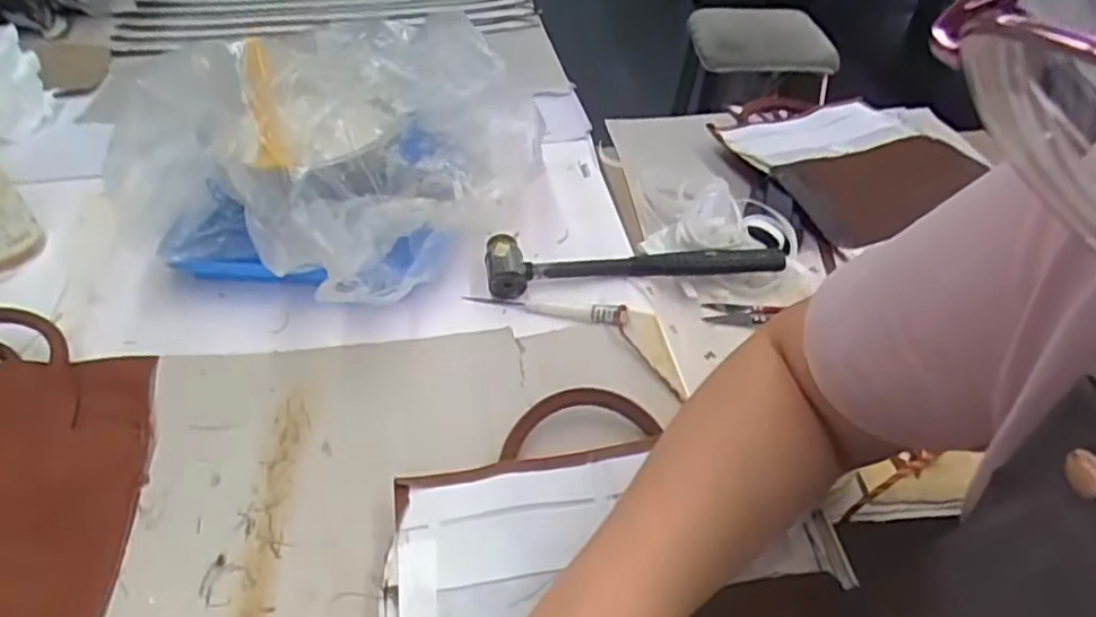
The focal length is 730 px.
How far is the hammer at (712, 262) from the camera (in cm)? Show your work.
Opposite edges: (485, 252), (783, 269)
Physical size across the view ≈ 24.2 cm
Size in the image = √((783 - 485)² + (269 - 252)²) = 298 px
Depth = focal length · physical size / size in the image = 730 · 24.2 / 298 = 59.3 cm
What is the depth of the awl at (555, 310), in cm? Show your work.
Opposite edges: (462, 298), (627, 317)
Physical size across the view ≈ 12.6 cm
Size in the image = √((627 - 462)² + (317 - 298)²) = 166 px
Depth = focal length · physical size / size in the image = 730 · 12.6 / 166 = 55.4 cm
